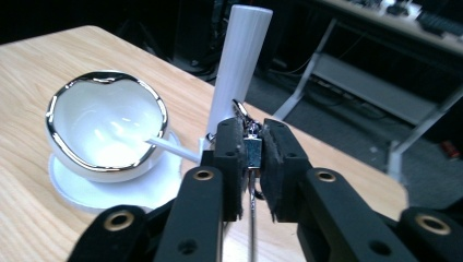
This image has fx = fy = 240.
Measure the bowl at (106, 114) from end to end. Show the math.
Physical size: about 12.4 cm
Edge pixels: (107, 71), (107, 181)
Size in pixels = 181 - 71 = 110 px
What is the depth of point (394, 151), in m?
1.472
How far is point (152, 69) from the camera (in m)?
0.523
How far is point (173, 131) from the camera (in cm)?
40.4
